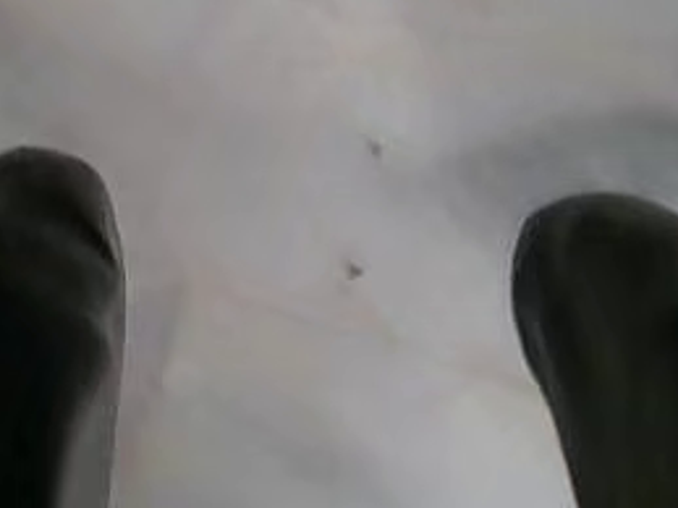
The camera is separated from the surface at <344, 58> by 66 centimetres.
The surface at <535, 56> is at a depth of 67 centimetres.
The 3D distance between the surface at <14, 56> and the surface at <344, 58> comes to 21 centimetres.
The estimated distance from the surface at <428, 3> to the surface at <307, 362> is 23 centimetres.
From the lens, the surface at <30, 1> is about 65 centimetres away.
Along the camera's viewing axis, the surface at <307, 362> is 64 centimetres out.
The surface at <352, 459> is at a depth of 64 centimetres.
